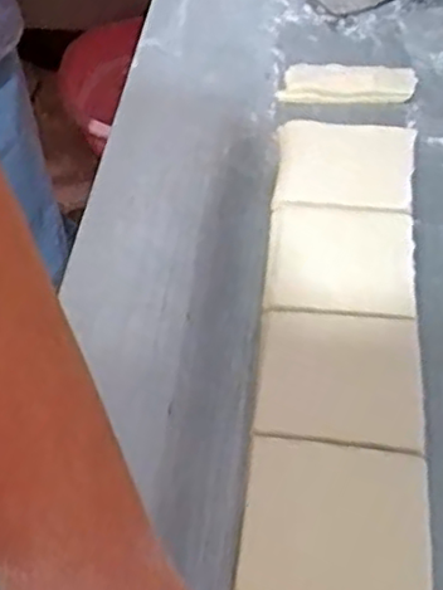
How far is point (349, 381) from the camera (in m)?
0.406
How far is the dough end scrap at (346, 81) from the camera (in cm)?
56.5
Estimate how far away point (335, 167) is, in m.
0.505
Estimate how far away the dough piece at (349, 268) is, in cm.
46.6
